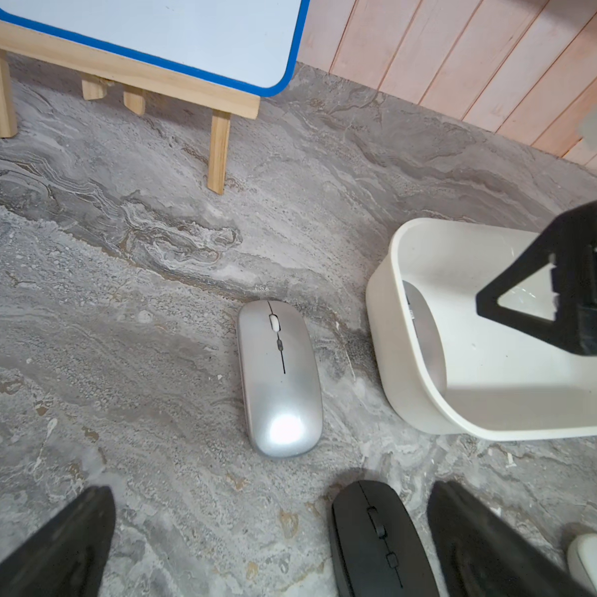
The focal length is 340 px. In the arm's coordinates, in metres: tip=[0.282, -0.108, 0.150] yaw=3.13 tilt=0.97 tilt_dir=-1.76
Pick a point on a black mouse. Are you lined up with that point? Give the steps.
Black mouse: pixel (381, 564)
Spot straight below the gripper: (216, 492)
Gap right in the picture ≈ 0.096 m
Gap up in the picture ≈ -0.035 m
Picture right, in the arm's axes = (cos(yaw), sin(yaw)) = (cos(3.13), sin(3.13)) = (-1.000, 0.012)
Picture up, in the arm's axes = (-sin(yaw), cos(yaw)) = (-0.012, -1.000)
Move = gap right * picture right + gap up * picture up = 0.096 * (-1.000, 0.012) + (-0.035) * (-0.012, -1.000) = (-0.096, 0.036) m
New position = tip + move = (0.282, -0.108) + (-0.096, 0.036) = (0.186, -0.072) m
Length of the move = sqrt((-0.096)^2 + 0.036^2) = 0.103 m
Lined up (within 0.02 m)? 0.103 >= 0.02, so no
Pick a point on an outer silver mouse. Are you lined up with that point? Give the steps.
Outer silver mouse: pixel (278, 363)
Spot straight below the gripper: (216, 492)
Gap right in the picture ≈ 0.034 m
Gap up in the picture ≈ 0.074 m
Picture right, in the arm's axes = (cos(yaw), sin(yaw)) = (cos(3.13), sin(3.13)) = (-1.000, 0.012)
Picture up, in the arm's axes = (-sin(yaw), cos(yaw)) = (-0.012, -1.000)
Move = gap right * picture right + gap up * picture up = 0.034 * (-1.000, 0.012) + 0.074 * (-0.012, -1.000) = (-0.035, -0.074) m
New position = tip + move = (0.282, -0.108) + (-0.035, -0.074) = (0.247, -0.182) m
Length of the move = sqrt((-0.035)^2 + (-0.074)^2) = 0.082 m
Lined up (within 0.02 m)? 0.082 >= 0.02, so no
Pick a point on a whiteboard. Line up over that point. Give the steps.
Whiteboard: pixel (228, 42)
Spot straight below the gripper: (216, 492)
Gap right in the picture ≈ -0.024 m, ignoring height (the point only appears right of the landing spot because of the viewpoint)
Gap up in the picture ≈ 0.260 m
Picture right, in the arm's axes = (cos(yaw), sin(yaw)) = (cos(3.13), sin(3.13)) = (-1.000, 0.012)
Picture up, in the arm's axes = (-sin(yaw), cos(yaw)) = (-0.012, -1.000)
Move = gap right * picture right + gap up * picture up = -0.024 * (-1.000, 0.012) + 0.260 * (-0.012, -1.000) = (0.021, -0.260) m
New position = tip + move = (0.282, -0.108) + (0.021, -0.260) = (0.303, -0.368) m
Length of the move = sqrt(0.021^2 + (-0.260)^2) = 0.261 m
Lined up already (within 0.02 m)? 0.261 >= 0.02, so no
